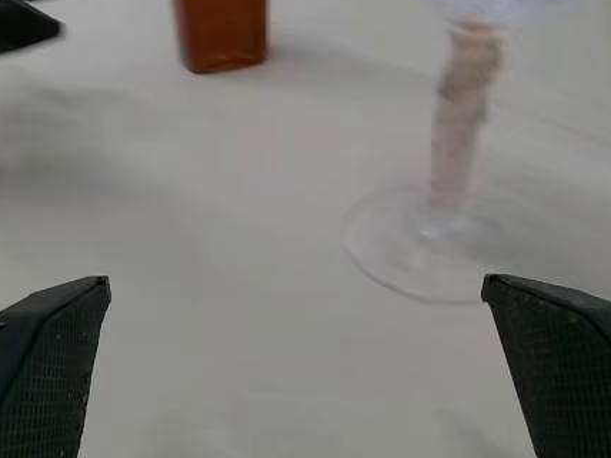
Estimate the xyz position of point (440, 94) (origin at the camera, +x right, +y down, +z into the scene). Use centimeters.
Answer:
(4.1, -4.1, 17.9)

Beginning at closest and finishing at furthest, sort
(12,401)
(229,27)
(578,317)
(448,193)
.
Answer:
(12,401)
(578,317)
(448,193)
(229,27)

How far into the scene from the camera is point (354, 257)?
217 mm

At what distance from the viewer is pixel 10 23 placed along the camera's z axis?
0.677 ft

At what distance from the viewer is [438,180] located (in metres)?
0.198

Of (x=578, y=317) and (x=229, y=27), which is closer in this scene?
(x=578, y=317)

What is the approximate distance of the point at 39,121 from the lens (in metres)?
0.299

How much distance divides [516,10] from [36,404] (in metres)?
0.144

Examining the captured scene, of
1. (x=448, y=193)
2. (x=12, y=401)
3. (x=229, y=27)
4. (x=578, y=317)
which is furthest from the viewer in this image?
(x=229, y=27)

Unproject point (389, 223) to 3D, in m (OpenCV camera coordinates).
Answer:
(0.033, -0.002, 0.233)

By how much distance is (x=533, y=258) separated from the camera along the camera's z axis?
21.8 cm

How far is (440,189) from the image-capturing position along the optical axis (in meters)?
0.202

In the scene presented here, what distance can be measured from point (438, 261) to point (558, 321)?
132 millimetres

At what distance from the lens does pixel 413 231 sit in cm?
22.9

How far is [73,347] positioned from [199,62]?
29.2 cm

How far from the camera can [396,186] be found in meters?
0.253

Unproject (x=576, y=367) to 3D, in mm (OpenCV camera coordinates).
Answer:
(36, 19, 79)

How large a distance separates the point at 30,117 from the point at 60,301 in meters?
0.263

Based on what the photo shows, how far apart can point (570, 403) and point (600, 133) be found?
246 mm

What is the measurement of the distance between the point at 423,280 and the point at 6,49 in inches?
7.35

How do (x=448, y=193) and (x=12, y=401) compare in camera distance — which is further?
(x=448, y=193)

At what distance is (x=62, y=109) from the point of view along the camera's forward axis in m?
0.312
